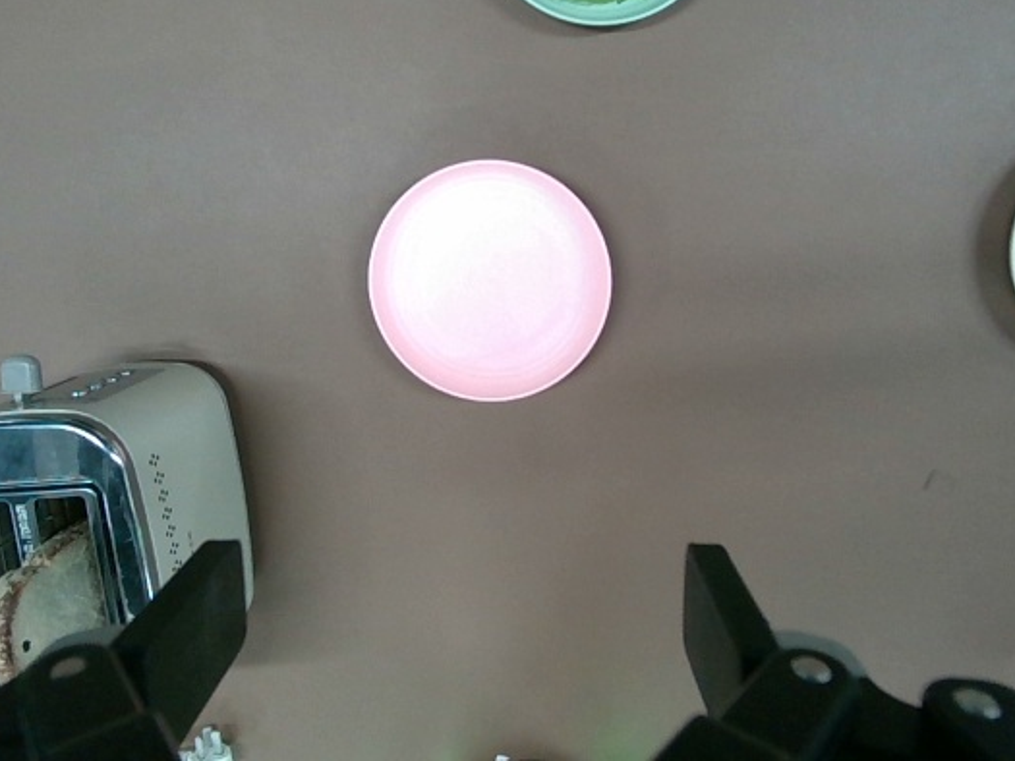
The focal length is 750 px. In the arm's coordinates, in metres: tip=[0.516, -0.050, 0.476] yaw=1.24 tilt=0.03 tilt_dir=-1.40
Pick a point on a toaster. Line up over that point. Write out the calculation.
Toaster: at (115, 460)
Going straight down, the gripper lands at: (516, 321)
Error right in the image ≈ -0.257 m
Error up in the image ≈ -0.065 m
Image right, in the arm's axes = (cos(yaw), sin(yaw)) = (cos(1.24), sin(1.24)) = (0.325, 0.946)
Image up, in the arm's axes = (-sin(yaw), cos(yaw)) = (-0.946, 0.325)
Move = error right · image right + error up · image up = -0.257 · (0.325, 0.946) + (-0.065) · (-0.946, 0.325) = (-0.022, -0.264) m
New position = tip + move = (0.516, -0.050) + (-0.022, -0.264) = (0.494, -0.314) m
Length of the move = √((-0.022)² + (-0.264)²) = 0.265 m
Lined up to begin with (within 0.02 m)? 0.265 ≥ 0.02, so no
